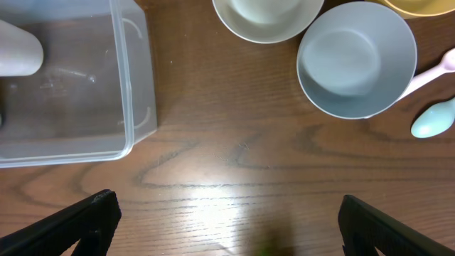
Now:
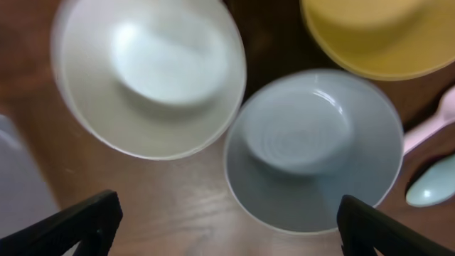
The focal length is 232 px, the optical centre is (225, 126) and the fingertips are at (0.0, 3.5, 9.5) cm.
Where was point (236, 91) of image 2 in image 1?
[316, 7]
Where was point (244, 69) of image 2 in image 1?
out of view
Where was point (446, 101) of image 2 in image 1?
[447, 56]
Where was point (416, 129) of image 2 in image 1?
[424, 73]
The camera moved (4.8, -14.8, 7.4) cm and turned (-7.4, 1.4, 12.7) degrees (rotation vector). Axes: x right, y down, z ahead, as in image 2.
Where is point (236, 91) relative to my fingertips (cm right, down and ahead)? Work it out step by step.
In image 1: (316, 7)
Lens distortion: small
With the camera's turn undone = (316, 7) rotated by (7.4, -1.4, -12.7) degrees = (283, -51)
Shift in y = -51 − 91 = -142 px
Pixels from centre = -51 − 126 = -177 px
Depth = (focal length × move down − pixels from centre × move ahead) ÷ shift = (232 × (-14.8) − (-177) × 7.4) ÷ (-142) = (-3433.6 − (-1309.8)) ÷ (-142) = -2123.8 ÷ (-142) = 15.0 cm
Right of the camera = (x − centre x) × depth ÷ focal length = (236 − 225) × 15.0 ÷ 232 = 0.7 cm
Down from the camera = (y − centre y) × depth ÷ focal length = (91 − 126) × 15.0 ÷ 232 = -2.3 cm
Offset = (right, down, depth) − fingertips = (0.7, -2.3, 15.0) − (0.0, 3.5, 9.5) = (0.7, -5.8, 5.5) cm
Would closing now pinch that exact spot? no
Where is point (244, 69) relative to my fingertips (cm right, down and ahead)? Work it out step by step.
In image 1: out of view, so can't triangulate
Depth by eye ≈ 14.6 cm
Right of the camera = (x − centre x) × depth ÷ focal length = (244 − 225) × 14.6 ÷ 232 = 1.2 cm
Down from the camera = (y − centre y) × depth ÷ focal length = (69 − 126) × 14.6 ÷ 232 = -3.6 cm
Offset = (right, down, depth) − fingertips = (1.2, -3.6, 14.6) − (0.0, 3.5, 9.5) = (1.2, -7.1, 5.1) cm
Would closing now pinch that exact spot? no
